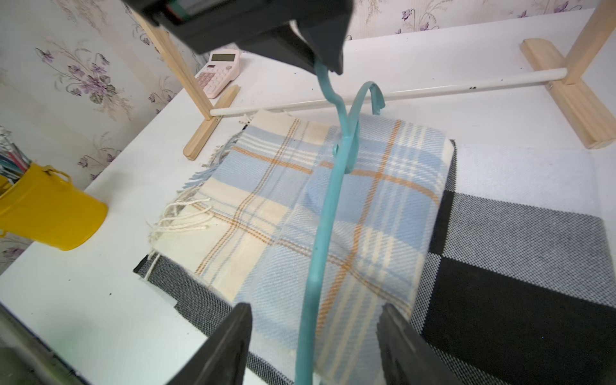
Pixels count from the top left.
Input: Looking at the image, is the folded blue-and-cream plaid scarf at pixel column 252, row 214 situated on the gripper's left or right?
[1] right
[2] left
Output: 2
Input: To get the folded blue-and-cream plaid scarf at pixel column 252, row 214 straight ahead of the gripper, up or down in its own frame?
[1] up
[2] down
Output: 2
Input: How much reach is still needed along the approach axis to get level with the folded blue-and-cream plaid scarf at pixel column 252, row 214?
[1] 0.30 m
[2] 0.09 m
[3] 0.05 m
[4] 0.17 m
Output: 4
